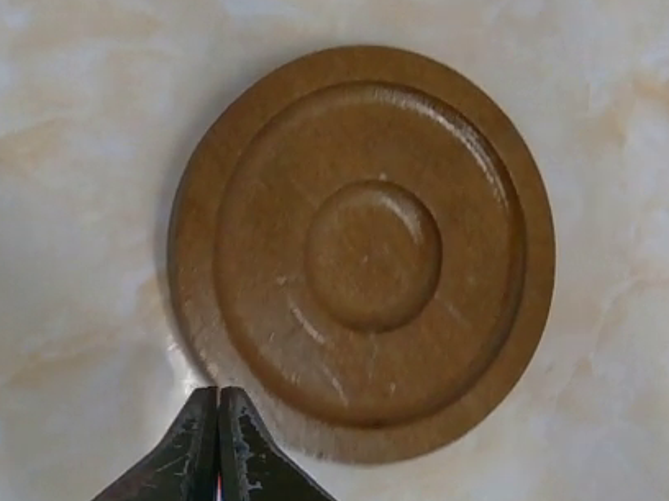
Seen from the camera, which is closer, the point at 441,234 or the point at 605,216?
the point at 441,234

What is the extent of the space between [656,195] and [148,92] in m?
0.165

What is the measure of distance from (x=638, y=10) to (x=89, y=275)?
190 mm

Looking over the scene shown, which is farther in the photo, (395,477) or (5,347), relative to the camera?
(395,477)

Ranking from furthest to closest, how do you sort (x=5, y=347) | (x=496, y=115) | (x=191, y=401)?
(x=496, y=115) → (x=5, y=347) → (x=191, y=401)

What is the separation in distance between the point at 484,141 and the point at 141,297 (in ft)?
0.339

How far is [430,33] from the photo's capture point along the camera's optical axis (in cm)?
21.0

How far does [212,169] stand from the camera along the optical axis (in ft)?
0.580

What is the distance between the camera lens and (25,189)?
163mm

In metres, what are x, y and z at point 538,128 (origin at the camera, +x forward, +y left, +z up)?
(0.225, -0.060, 0.036)

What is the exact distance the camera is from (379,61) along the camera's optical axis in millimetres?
193

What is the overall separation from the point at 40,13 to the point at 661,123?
192mm

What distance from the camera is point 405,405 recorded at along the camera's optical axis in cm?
19.5

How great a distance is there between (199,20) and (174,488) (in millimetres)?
132

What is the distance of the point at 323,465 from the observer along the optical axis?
0.191m

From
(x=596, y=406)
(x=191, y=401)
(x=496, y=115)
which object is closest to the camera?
(x=191, y=401)

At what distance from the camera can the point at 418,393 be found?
197mm

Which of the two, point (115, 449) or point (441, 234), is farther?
point (441, 234)

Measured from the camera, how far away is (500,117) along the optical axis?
207 millimetres

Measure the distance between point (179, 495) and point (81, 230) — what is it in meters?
0.101

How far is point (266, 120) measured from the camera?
0.595 ft

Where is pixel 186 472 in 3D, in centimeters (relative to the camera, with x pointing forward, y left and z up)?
(9.3, 2.0, -3.0)

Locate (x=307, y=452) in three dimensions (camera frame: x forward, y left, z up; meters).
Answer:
(0.187, 0.008, -0.054)
